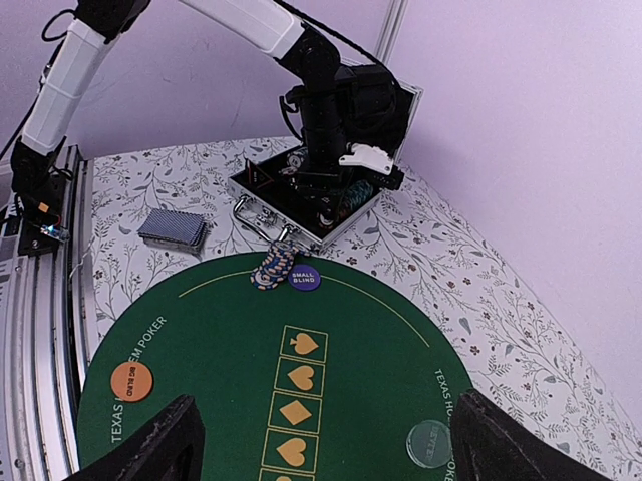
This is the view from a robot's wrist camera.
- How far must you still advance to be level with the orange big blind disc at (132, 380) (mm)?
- Roughly 155 millimeters.
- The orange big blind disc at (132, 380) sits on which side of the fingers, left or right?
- The answer is left.
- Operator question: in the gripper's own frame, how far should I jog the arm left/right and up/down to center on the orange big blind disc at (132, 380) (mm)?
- Move 207 millimeters left and 184 millimeters down.
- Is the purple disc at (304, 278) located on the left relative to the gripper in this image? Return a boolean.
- True
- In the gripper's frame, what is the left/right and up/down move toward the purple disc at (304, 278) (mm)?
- You'd move 25 millimeters left and 165 millimeters down.
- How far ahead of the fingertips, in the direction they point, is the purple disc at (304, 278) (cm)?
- 34.7 centimeters more.
